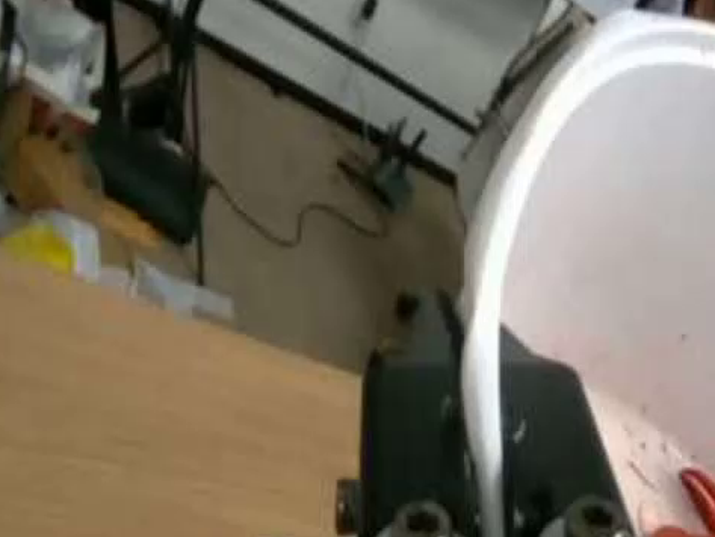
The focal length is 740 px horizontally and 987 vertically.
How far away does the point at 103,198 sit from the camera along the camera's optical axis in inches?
74.37

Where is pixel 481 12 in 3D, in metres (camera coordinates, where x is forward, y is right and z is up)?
(3.053, 0.508, 0.773)

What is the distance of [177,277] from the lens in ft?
6.424

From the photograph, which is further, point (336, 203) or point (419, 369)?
point (336, 203)

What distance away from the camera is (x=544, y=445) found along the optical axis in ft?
0.374

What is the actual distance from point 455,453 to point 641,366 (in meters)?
0.142

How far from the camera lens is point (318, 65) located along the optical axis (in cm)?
300.9

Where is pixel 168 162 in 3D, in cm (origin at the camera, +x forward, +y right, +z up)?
(203.3, -50.6, 20.9)

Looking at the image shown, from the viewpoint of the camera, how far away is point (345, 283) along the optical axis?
251.1cm

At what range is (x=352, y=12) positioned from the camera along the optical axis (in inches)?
115.91

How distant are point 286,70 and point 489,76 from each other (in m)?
0.877

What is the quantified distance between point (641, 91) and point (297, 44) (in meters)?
2.841

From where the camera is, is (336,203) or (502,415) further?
(336,203)

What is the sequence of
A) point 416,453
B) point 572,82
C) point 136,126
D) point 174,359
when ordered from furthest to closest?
point 136,126, point 174,359, point 572,82, point 416,453

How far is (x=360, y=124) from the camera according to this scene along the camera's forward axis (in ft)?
10.429

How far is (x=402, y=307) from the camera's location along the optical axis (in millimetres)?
2616

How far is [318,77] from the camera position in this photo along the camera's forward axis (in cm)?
303.2

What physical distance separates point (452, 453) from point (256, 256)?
221.9 cm

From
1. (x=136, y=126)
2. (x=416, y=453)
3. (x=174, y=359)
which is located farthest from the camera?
(x=136, y=126)

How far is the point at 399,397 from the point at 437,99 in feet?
10.362

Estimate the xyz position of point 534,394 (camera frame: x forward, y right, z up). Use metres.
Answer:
(0.124, 0.030, -0.016)

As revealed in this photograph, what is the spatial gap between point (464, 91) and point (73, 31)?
1881 millimetres

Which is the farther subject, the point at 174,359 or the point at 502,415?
the point at 174,359
